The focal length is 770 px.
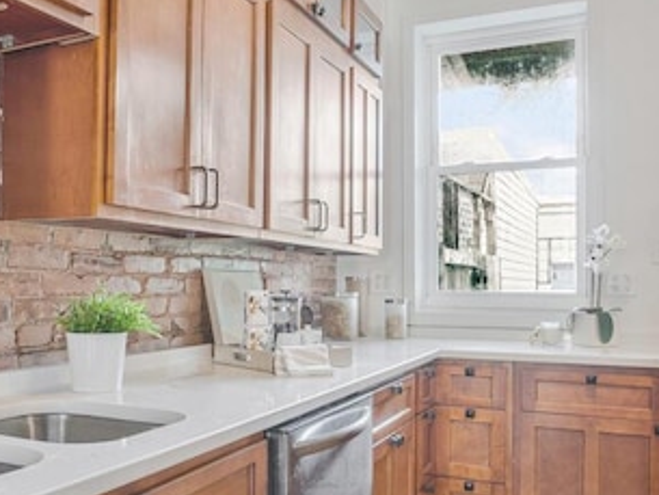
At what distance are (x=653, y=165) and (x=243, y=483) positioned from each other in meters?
2.61

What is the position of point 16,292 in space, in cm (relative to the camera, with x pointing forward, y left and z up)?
(179, 77, -11)

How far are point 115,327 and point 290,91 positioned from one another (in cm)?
111

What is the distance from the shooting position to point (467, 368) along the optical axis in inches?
119

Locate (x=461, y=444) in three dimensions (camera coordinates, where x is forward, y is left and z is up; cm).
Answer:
(299, -50, -76)

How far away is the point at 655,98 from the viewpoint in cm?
348

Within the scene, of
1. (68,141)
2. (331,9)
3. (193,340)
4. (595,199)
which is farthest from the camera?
(595,199)

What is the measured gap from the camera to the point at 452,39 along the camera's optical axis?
12.8 ft

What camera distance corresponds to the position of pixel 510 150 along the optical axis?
379 centimetres

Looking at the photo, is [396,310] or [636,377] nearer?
[636,377]

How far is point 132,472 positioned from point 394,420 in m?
1.48

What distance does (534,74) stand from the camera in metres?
3.78

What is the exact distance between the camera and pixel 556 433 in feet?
9.49

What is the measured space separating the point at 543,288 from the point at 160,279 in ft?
6.51

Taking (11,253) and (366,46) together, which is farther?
(366,46)

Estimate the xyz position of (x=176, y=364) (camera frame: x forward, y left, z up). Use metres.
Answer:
(2.33, 0.48, -0.36)

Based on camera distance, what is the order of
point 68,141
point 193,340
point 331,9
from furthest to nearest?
point 331,9
point 193,340
point 68,141

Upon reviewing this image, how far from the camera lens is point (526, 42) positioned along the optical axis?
3.80 metres

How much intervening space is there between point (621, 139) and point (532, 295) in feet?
2.49

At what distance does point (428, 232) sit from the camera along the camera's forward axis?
389cm

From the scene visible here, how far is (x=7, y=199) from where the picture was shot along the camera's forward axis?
174 cm

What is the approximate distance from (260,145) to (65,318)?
0.83 m

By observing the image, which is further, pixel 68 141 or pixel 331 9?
pixel 331 9
